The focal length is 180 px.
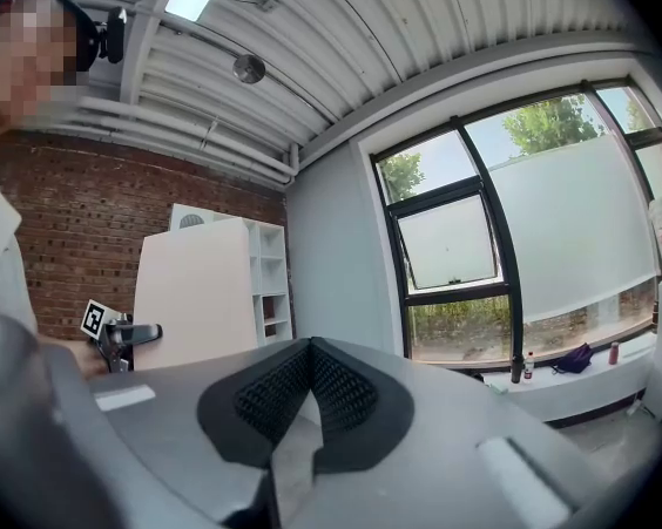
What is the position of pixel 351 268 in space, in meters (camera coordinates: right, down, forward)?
(0.182, 0.032, 1.564)

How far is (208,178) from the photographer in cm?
136.9

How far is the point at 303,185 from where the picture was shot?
6.512 ft

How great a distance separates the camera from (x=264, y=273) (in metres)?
1.693

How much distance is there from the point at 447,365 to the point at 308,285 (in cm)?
156.3

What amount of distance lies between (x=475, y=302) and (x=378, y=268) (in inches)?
35.47

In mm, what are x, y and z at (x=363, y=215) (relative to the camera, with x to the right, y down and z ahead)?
(285, -427, 1502)

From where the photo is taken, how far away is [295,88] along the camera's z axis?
3.511 ft

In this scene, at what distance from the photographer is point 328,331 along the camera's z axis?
169.6 centimetres

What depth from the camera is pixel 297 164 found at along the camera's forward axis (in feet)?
5.722

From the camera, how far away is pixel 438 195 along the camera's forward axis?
4.408 ft

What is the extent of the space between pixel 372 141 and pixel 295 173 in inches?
33.87

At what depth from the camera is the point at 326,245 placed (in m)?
1.743

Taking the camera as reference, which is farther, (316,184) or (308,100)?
(316,184)

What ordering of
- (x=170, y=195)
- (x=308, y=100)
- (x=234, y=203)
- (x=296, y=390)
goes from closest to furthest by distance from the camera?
(x=296, y=390) → (x=170, y=195) → (x=308, y=100) → (x=234, y=203)

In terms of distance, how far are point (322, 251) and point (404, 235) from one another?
0.842 metres

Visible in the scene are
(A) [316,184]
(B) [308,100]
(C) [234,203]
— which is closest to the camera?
(B) [308,100]

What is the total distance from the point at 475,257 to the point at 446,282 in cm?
34.3

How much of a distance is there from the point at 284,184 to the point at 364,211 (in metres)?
1.050

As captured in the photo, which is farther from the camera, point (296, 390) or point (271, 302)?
point (271, 302)

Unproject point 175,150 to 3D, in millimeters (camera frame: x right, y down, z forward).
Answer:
(-1306, -960, 997)

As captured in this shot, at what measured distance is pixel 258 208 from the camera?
181.8 cm

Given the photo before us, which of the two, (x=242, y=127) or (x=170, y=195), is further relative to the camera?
(x=242, y=127)
